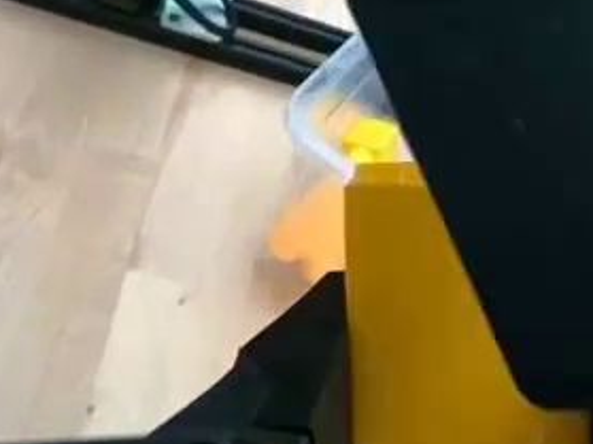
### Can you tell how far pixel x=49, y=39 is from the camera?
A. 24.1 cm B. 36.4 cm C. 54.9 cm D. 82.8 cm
C

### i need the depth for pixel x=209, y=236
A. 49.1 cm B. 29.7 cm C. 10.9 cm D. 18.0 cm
A

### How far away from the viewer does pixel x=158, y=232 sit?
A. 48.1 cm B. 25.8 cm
A

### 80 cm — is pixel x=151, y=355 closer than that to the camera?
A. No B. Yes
B

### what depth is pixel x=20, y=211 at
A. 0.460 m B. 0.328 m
A

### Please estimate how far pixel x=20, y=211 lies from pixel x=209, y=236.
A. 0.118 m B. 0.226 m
A

